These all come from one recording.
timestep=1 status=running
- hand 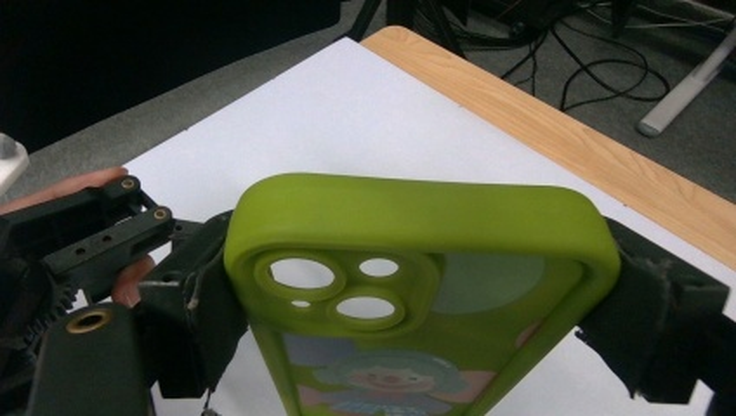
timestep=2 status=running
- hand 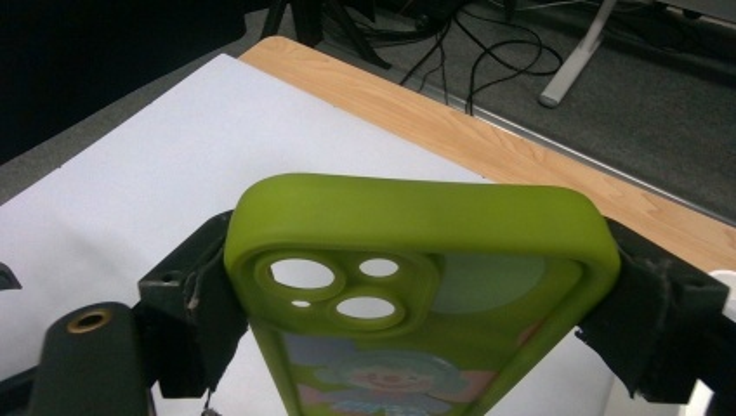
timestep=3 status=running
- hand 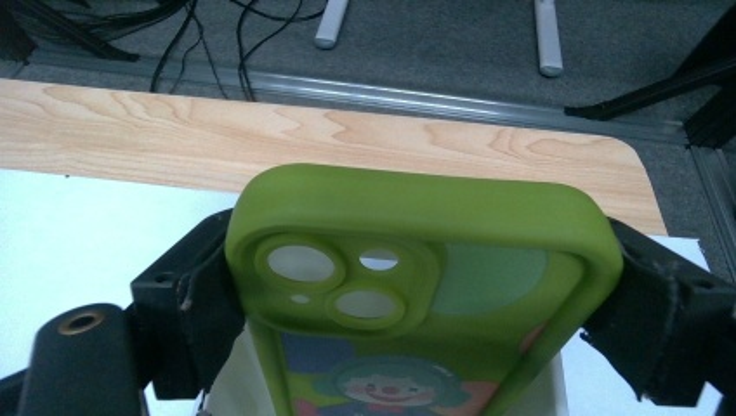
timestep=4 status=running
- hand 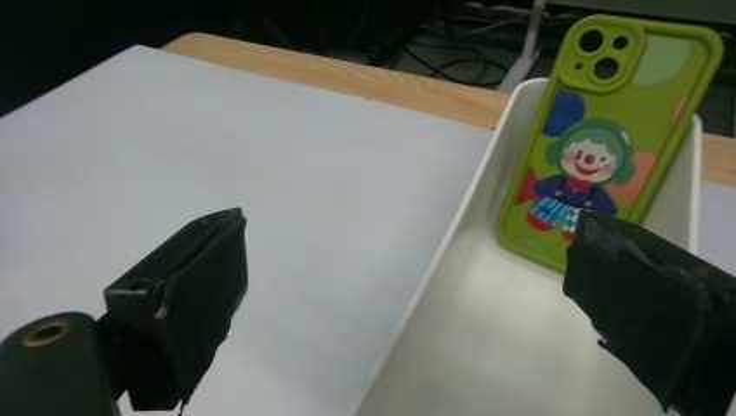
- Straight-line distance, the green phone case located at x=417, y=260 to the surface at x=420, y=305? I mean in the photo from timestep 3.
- 0.013 m.
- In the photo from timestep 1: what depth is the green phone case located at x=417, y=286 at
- 0.076 m.
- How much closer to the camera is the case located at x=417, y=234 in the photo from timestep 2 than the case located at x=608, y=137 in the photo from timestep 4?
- 0.157 m.
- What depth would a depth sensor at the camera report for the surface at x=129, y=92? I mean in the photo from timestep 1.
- 1.105 m.
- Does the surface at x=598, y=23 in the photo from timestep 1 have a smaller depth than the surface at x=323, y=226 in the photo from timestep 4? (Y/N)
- N.
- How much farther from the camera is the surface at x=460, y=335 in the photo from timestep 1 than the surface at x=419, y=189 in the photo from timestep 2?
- 0.021 m.
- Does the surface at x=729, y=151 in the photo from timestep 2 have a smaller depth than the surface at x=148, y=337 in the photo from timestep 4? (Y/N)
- N.
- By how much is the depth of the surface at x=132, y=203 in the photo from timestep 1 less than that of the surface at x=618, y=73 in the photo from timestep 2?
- 1.268 m.
